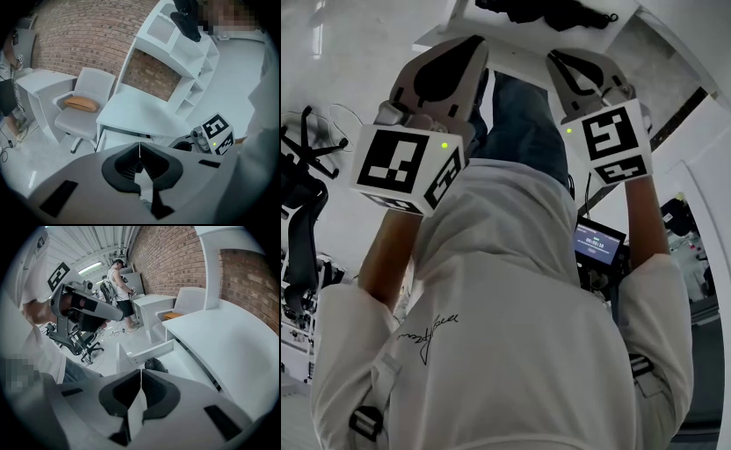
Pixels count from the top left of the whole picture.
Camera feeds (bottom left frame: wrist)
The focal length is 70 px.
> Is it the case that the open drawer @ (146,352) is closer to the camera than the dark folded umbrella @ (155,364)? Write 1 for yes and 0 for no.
0
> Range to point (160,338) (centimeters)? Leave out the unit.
75.8
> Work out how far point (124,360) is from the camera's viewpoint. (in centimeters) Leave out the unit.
29.0
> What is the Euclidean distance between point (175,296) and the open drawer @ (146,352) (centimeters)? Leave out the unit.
103.4
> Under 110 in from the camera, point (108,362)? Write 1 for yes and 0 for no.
1
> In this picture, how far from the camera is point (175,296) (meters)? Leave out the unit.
0.876
